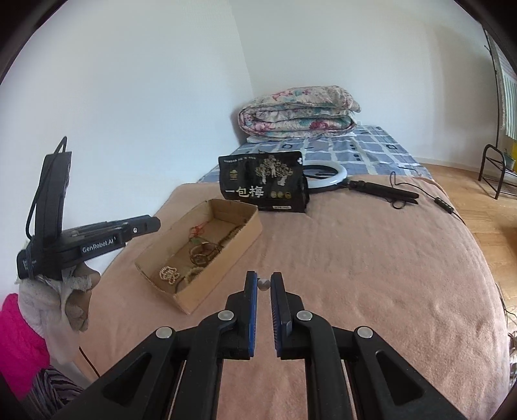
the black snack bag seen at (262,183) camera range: 0.50 m
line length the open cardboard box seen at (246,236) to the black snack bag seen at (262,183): 0.17 m
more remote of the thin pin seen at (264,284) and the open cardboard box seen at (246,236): the open cardboard box
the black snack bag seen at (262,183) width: 0.15 m
